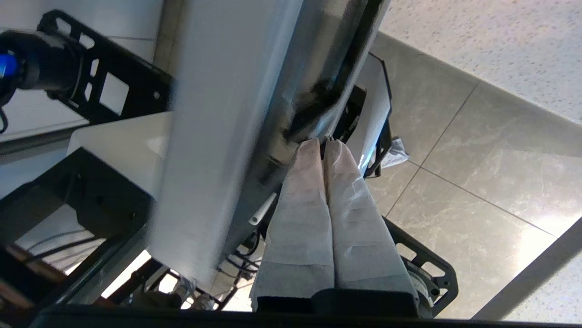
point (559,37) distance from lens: 279 mm
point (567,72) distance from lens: 287 mm
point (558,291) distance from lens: 362 mm
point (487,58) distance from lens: 300 mm
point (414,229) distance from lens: 1152 mm
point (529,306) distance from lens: 377 mm
